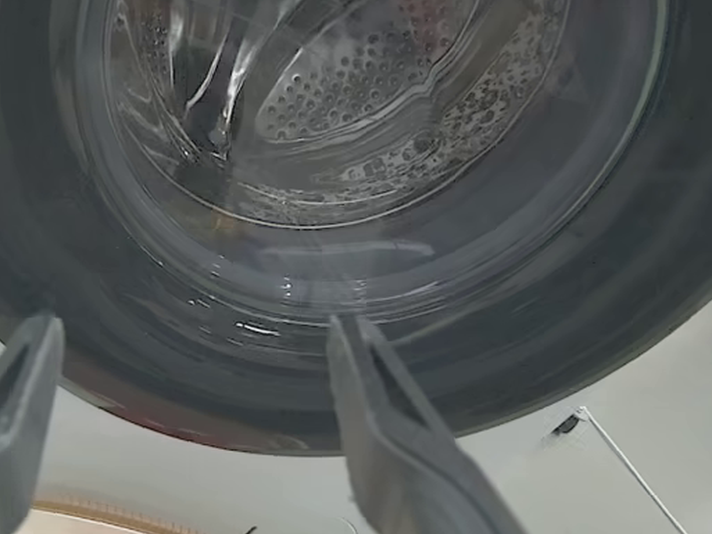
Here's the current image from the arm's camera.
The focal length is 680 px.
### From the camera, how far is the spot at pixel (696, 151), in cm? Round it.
Somewhere near 41 cm.

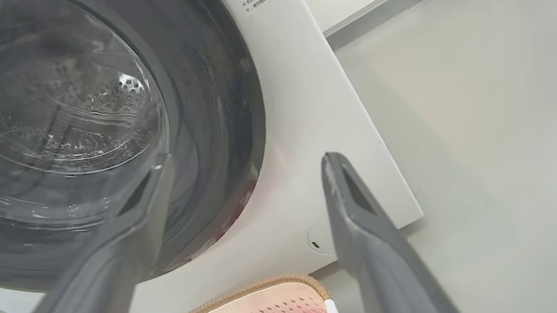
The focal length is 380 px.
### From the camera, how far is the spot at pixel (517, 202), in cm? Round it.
Somewhere near 53 cm.

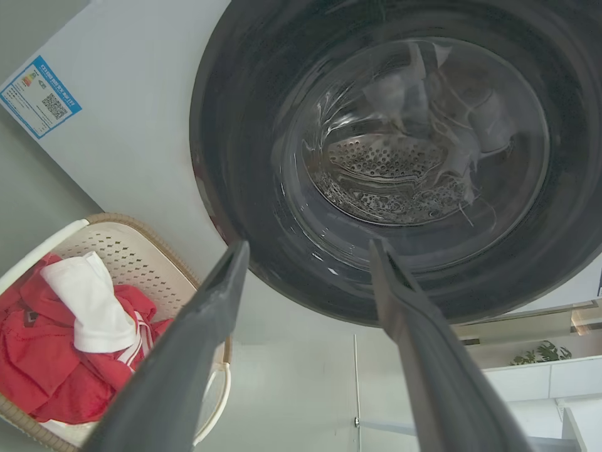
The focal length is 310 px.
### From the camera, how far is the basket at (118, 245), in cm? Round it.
Somewhere near 42 cm.

